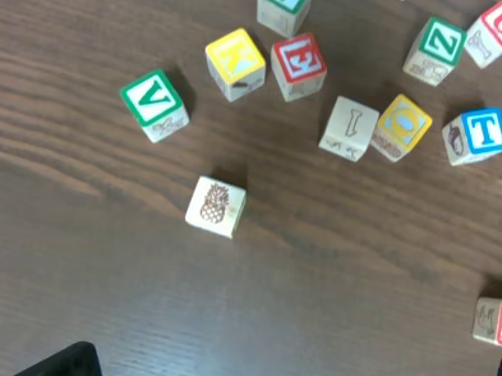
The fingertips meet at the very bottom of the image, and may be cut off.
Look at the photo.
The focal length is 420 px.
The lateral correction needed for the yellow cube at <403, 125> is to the right.
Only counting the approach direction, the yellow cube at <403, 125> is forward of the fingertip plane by 20.7 centimeters.
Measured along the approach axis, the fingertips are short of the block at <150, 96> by 19.7 centimeters.
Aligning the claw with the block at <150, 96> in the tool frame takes 9.2 centimeters left and 2.7 centimeters up.
